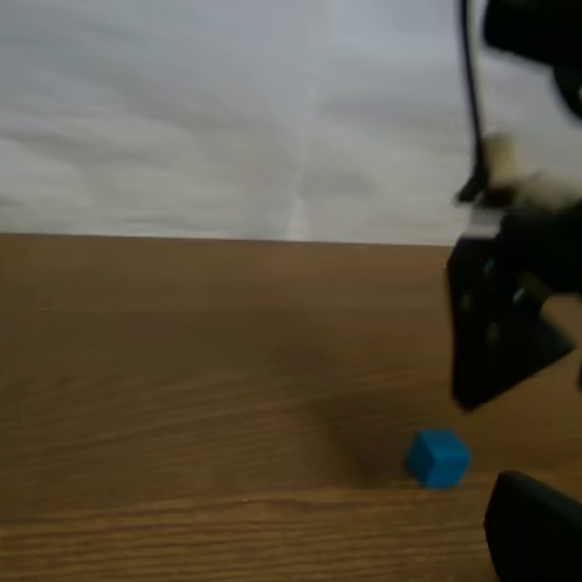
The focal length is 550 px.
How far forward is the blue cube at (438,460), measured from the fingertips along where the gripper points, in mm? 197 millimeters
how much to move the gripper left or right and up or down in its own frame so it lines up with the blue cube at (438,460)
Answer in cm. Right 12.4 centimeters, down 16.5 centimeters
